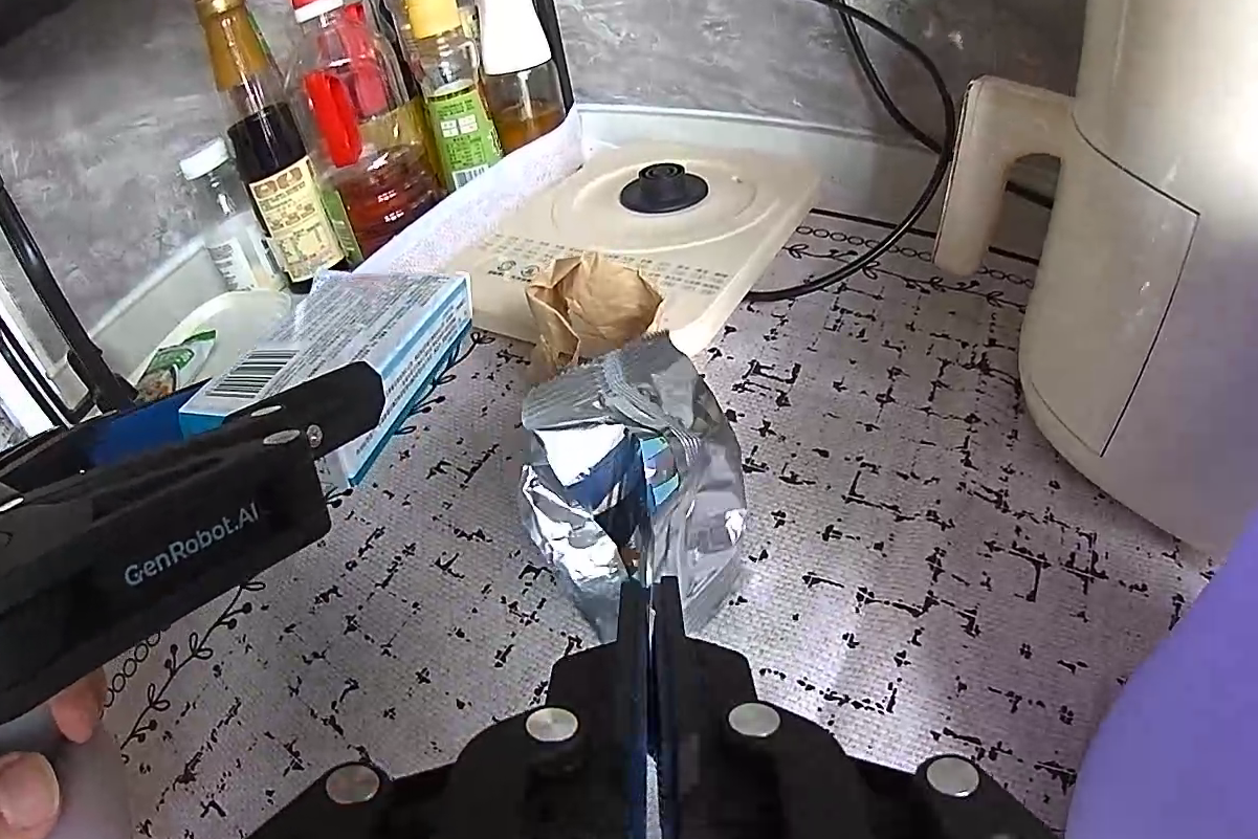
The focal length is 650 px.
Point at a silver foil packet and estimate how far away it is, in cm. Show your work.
Position in the image: (631, 475)
Edge pixels: (534, 541), (739, 453)
Size in the image = sqrt((739 - 534)^2 + (541 - 453)^2) = 223 px
Actual size: about 5.7 cm
Depth = focal length * actual size / size in the image = 650 * 5.7 / 223 = 16.6 cm
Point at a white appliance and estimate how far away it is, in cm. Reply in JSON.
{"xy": [1166, 319], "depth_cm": 16.0}
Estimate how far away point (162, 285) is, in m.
0.41
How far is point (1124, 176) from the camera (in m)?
0.15
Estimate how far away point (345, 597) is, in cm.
24.8
